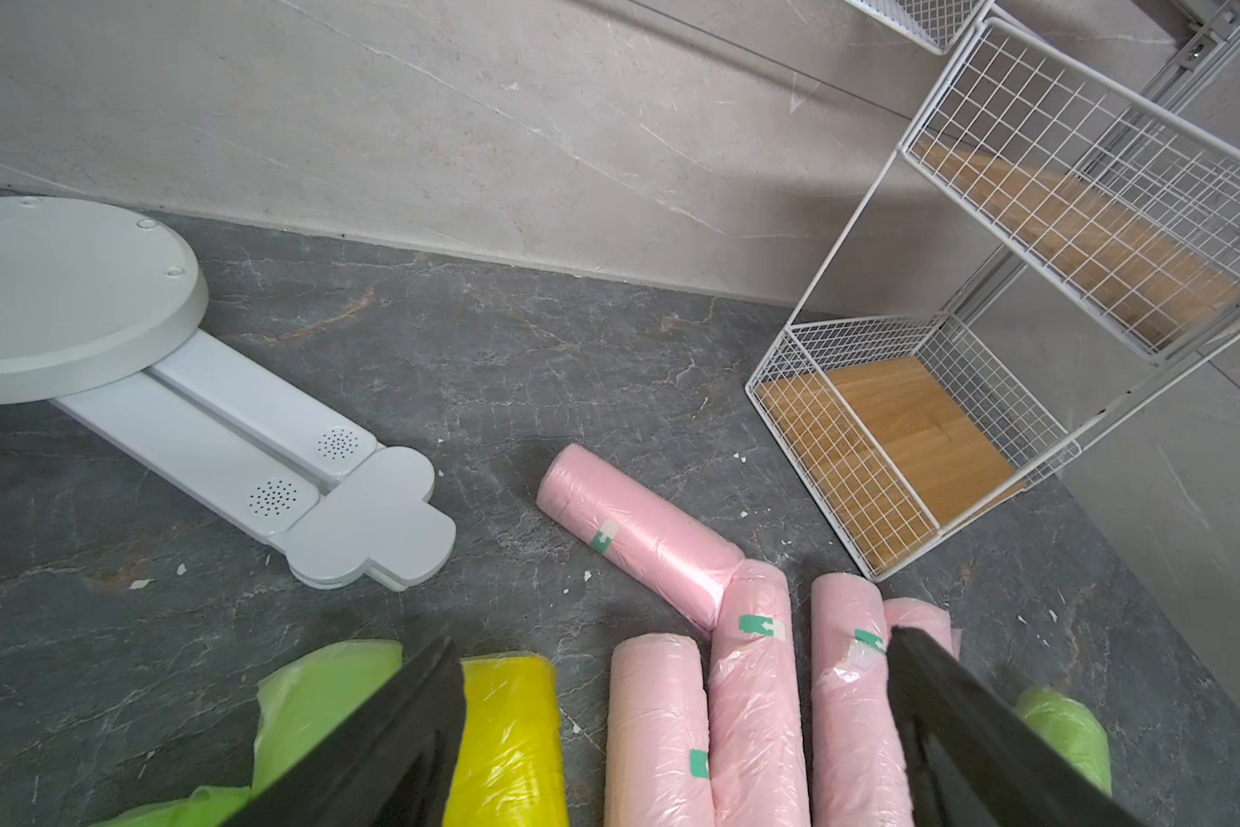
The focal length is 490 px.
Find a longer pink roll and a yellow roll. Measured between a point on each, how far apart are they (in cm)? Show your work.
Longer pink roll: at (633, 527), depth ~ 29.8 cm
Yellow roll: at (507, 806), depth ~ 19.0 cm
Offset in the image plane ~ 8.3 cm
Depth offset = 29.8 - 19.0 = 10.8 cm
Total distance = sqrt(offset in the image plane**2 + depth offset**2) = sqrt(8.3**2 + 10.8**2) = 13.6 cm
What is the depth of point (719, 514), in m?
0.380
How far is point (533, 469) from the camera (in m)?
0.344
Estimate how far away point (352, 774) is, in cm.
6.9
